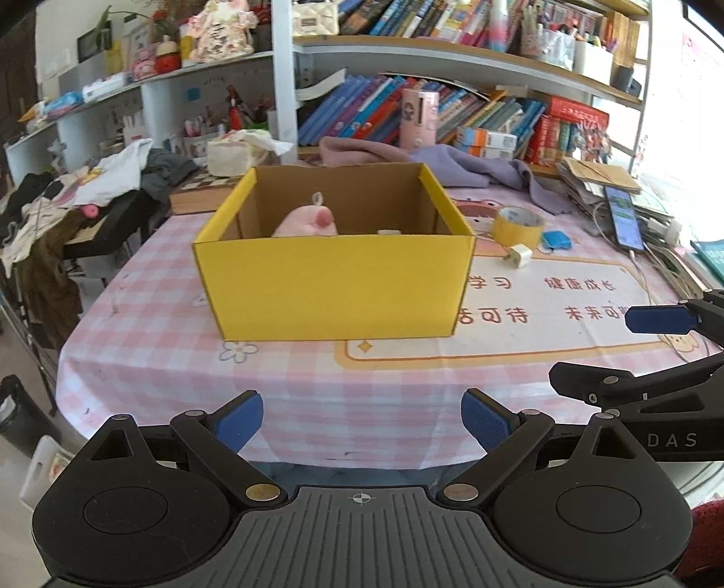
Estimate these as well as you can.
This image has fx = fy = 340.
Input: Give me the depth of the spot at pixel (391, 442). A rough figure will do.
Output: 361 mm
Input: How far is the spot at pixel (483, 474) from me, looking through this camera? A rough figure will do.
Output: 65 mm
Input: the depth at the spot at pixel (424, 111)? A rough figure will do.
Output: 637 mm
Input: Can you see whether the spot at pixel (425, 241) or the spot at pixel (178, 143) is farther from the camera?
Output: The spot at pixel (178, 143)
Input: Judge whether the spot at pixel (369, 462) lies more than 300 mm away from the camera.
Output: Yes
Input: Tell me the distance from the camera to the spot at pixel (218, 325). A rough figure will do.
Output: 317 mm
